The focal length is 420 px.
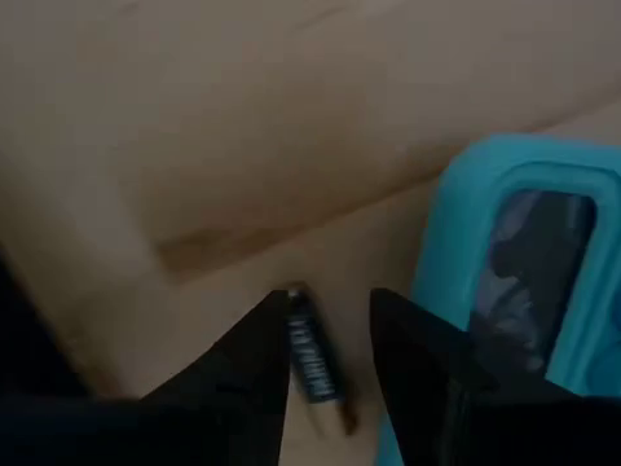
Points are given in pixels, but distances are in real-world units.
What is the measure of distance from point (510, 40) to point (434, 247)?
0.196 ft

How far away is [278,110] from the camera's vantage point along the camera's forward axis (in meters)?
0.116

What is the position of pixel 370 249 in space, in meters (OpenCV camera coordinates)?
(0.018, 0.005, 0.128)

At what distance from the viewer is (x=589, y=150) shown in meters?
0.102

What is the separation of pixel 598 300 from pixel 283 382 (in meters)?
0.085

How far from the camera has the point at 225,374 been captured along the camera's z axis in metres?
0.062

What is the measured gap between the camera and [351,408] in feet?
0.467

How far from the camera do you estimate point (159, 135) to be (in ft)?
0.381

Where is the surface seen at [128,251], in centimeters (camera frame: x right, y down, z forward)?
(-5.6, 0.6, 12.5)

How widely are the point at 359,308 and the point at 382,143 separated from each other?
0.168 ft

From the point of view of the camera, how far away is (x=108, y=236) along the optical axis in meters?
0.123

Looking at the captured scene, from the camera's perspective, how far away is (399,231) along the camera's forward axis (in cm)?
12.7

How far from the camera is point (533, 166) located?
100 millimetres

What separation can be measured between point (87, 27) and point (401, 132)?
90 mm

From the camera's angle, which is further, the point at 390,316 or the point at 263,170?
the point at 263,170

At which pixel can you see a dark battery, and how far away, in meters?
[309, 363], 0.131 meters

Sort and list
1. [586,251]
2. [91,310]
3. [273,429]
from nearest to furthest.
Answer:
[273,429]
[586,251]
[91,310]

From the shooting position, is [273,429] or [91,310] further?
[91,310]
